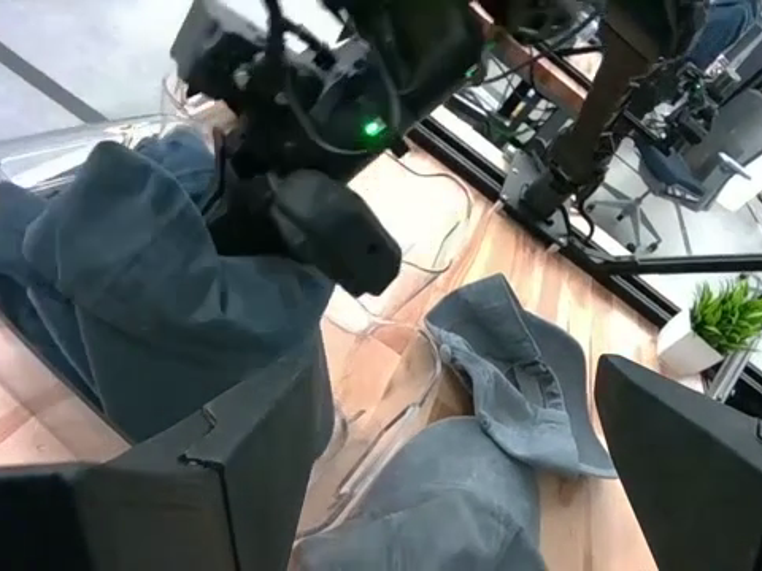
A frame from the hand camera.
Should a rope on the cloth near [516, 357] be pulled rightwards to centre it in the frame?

No.

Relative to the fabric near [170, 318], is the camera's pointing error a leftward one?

No.

